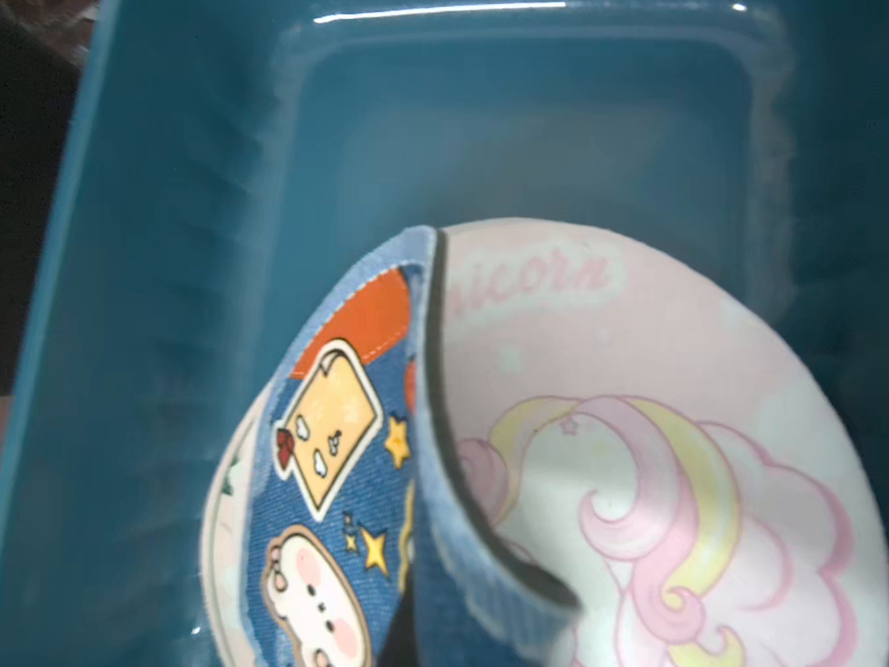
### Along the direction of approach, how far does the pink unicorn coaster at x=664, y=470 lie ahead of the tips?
37 mm

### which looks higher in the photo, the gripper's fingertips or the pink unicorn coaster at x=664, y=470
The pink unicorn coaster at x=664, y=470

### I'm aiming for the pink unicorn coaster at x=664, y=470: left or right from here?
Right

